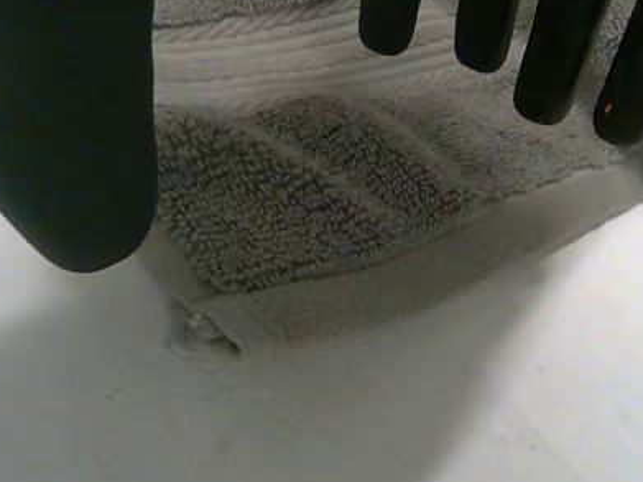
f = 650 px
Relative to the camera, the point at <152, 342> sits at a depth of 12 centimeters.
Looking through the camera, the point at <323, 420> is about 12 centimeters away.
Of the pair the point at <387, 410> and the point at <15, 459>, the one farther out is the point at <387, 410>.
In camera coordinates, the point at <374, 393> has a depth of 13 centimeters.
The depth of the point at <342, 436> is 12 centimeters.
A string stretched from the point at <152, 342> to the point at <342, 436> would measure 4 centimeters.
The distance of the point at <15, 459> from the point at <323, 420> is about 5 centimeters.
